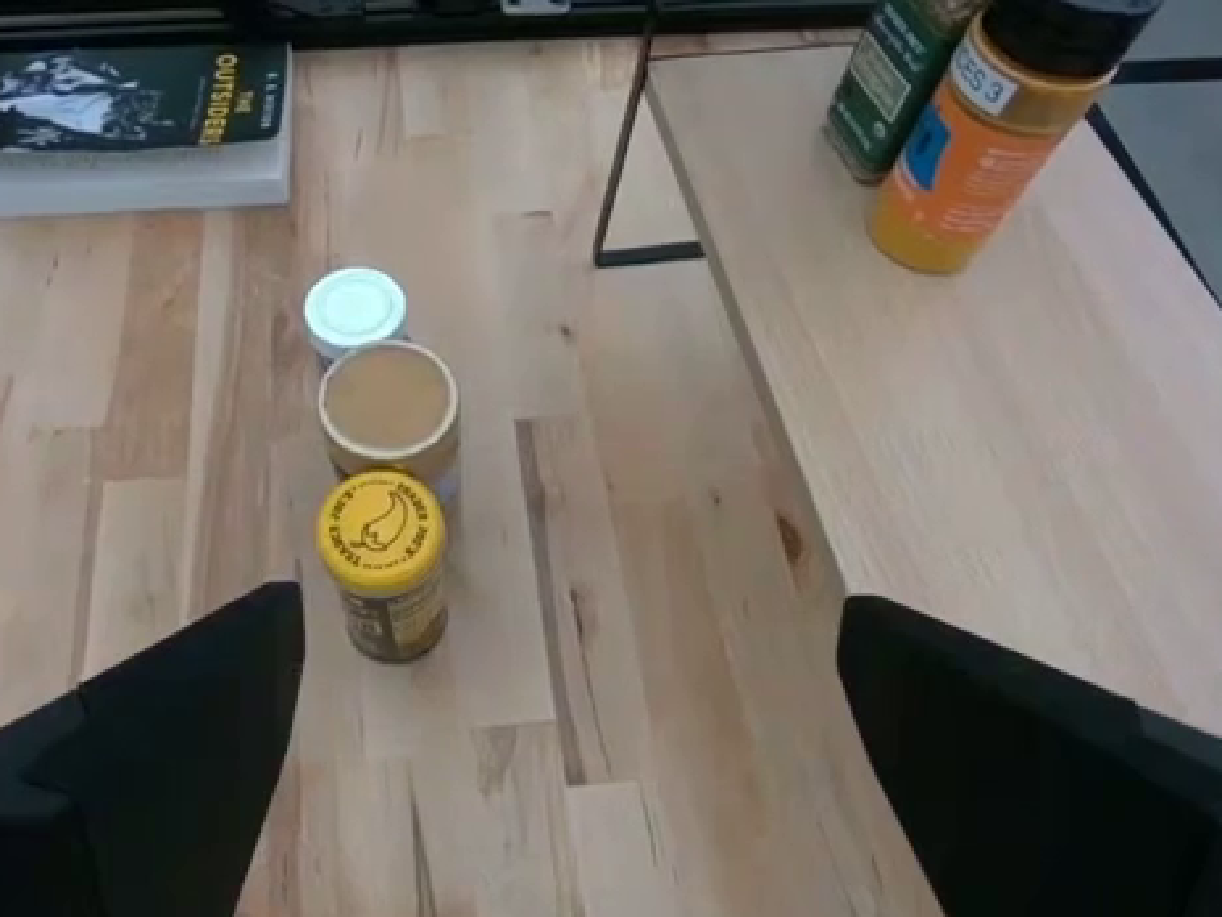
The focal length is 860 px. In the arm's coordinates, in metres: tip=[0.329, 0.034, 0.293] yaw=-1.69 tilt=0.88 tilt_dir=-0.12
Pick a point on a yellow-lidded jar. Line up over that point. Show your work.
Yellow-lidded jar: pixel (377, 517)
Spot straight below the gripper: (523, 871)
Offset right in the picture ≈ -0.058 m
Offset up in the picture ≈ 0.113 m
Picture right, in the arm's axes = (cos(yaw), sin(yaw)) = (cos(-1.69), sin(-1.69)) = (-0.119, -0.993)
Picture up, in the arm's axes = (-sin(yaw), cos(yaw)) = (0.993, -0.119)
Move = offset right × picture right + offset up × picture up = -0.058 × (-0.119, -0.993) + 0.113 × (0.993, -0.119) = (0.119, 0.044) m
Target = tip + move = (0.329, 0.034) + (0.119, 0.044) = (0.448, 0.078) m
Length of the move = √(0.119² + 0.044²) = 0.127 m
Lined up before the move (within 0.02 m)? 0.127 ≥ 0.02, so no
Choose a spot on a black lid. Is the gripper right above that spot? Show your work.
Black lid: pixel (1067, 38)
Spot straight below the gripper: (523, 871)
Offset right in the picture ≈ 0.161 m
Offset up in the picture ≈ 0.209 m
Picture right, in the arm's axes = (cos(yaw), sin(yaw)) = (cos(-1.69), sin(-1.69)) = (-0.119, -0.993)
Picture up, in the arm's axes = (-sin(yaw), cos(yaw)) = (0.993, -0.119)
Move = offset right × picture right + offset up × picture up = 0.161 × (-0.119, -0.993) + 0.209 × (0.993, -0.119) = (0.188, -0.185) m
Target = tip + move = (0.329, 0.034) + (0.188, -0.185) = (0.517, -0.151) m
Length of the move = √(0.188² + (-0.185)²) = 0.264 m
Lined up (within 0.02 m)? 0.264 ≥ 0.02, so no
